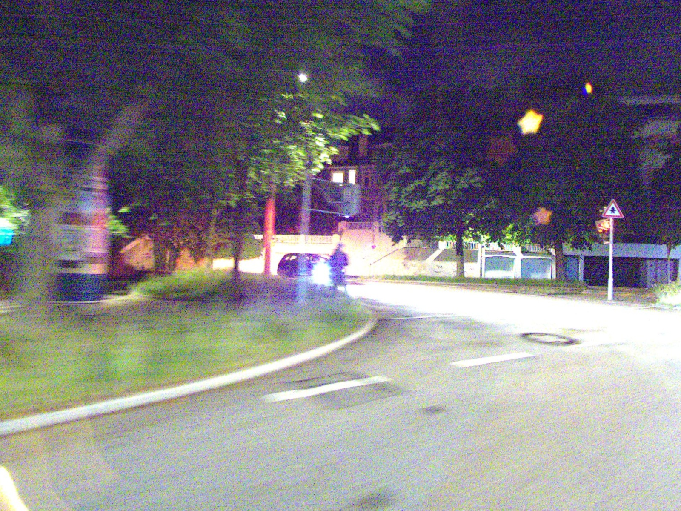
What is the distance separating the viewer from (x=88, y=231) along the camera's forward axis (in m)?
9.79

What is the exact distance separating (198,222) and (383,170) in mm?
19519

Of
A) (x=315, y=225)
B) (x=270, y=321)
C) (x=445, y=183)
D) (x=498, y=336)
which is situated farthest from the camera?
(x=315, y=225)

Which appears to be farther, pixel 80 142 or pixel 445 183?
pixel 445 183

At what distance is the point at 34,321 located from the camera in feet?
18.4

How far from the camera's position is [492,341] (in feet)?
25.7

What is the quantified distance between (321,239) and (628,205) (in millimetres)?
23525

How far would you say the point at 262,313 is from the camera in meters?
8.02

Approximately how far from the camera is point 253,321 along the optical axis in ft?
22.6

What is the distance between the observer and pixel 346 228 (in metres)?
40.7

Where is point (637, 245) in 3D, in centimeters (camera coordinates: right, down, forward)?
(2433, -81, 3436)

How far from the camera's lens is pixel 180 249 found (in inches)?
1641

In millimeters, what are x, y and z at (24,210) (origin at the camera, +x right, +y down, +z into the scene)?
(-4230, -580, 5624)

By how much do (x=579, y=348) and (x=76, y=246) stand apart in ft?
34.7

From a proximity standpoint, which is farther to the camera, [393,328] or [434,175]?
[434,175]

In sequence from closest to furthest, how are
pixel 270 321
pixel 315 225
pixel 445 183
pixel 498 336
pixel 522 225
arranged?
pixel 270 321, pixel 498 336, pixel 445 183, pixel 522 225, pixel 315 225

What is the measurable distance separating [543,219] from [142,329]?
23727mm

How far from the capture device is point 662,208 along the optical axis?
955 inches

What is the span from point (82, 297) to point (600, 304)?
1544cm

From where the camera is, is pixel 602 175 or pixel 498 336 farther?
pixel 602 175

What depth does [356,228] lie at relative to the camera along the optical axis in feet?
133

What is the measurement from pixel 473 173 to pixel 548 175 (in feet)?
16.1

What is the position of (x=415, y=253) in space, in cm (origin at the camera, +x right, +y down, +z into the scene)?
(669, -19, 3733)
